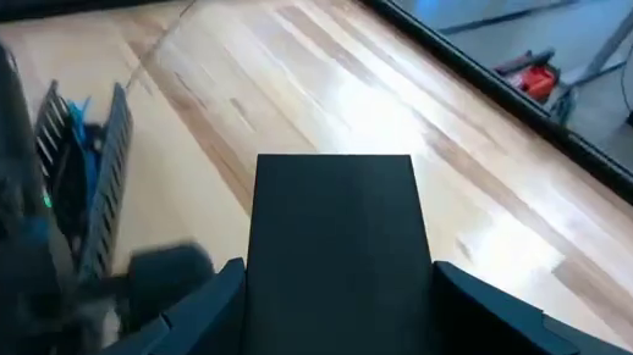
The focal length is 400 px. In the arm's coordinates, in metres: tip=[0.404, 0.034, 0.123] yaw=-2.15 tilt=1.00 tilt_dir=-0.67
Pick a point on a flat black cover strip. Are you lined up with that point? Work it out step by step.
Flat black cover strip: at (335, 281)
Spot straight below the gripper: (355, 284)
Offset right in the picture ≈ -0.009 m
Offset up in the picture ≈ -0.007 m
Picture right, in the arm's axes = (cos(yaw), sin(yaw)) = (cos(-2.15), sin(-2.15)) = (-0.547, -0.837)
Picture up, in the arm's axes = (-sin(yaw), cos(yaw)) = (0.837, -0.547)
Move = offset right × picture right + offset up × picture up = -0.009 × (-0.547, -0.837) + (-0.007) × (0.837, -0.547) = (-0.001, 0.011) m
Goal = tip + move = (0.404, 0.034) + (-0.001, 0.011) = (0.403, 0.045) m
Distance to move = √((-0.001)² + 0.011²) = 0.011 m
Lined up (within 0.02 m)? 0.011 < 0.02, so yes
